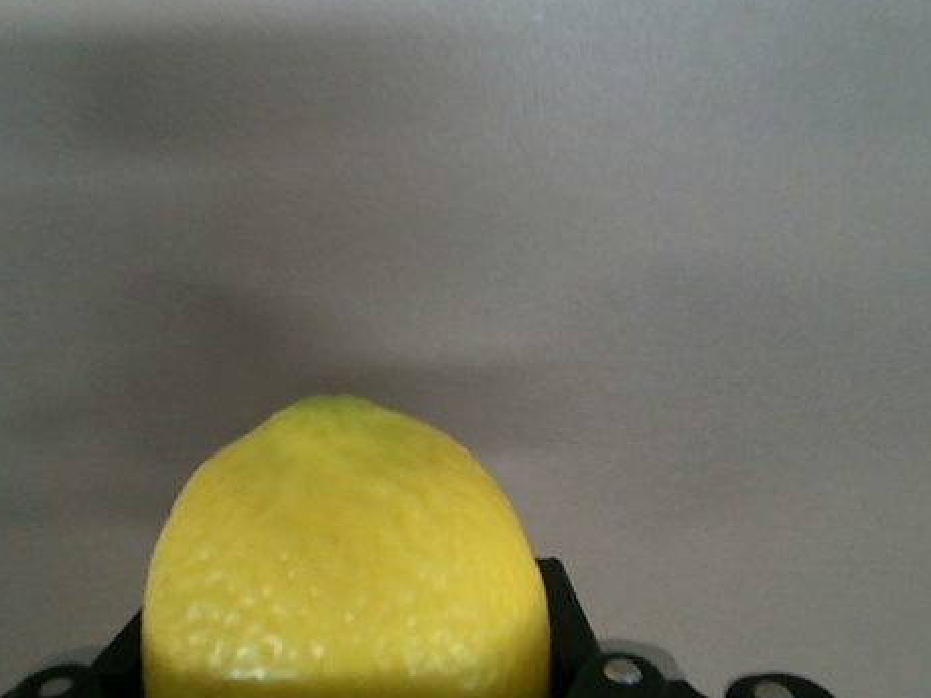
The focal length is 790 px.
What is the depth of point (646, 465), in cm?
24.3
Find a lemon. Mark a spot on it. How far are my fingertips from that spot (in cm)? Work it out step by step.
Where the fingertips would meet: at (369, 587), depth ≈ 16.4 cm
Lemon: at (345, 611), depth ≈ 10.0 cm
Forward = object depth − fingertip depth = 10.0 − 16.4 = -6.4 cm
Right of the fingertips ≈ 0.1 cm
Down from the fingertips ≈ -2.0 cm
Straight-line distance = √(forward² + right² + down²) = √((-6.4)² + 0.1² + (-2.0)²) = 6.7 cm
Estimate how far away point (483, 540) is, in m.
0.114
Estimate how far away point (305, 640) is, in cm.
9.8
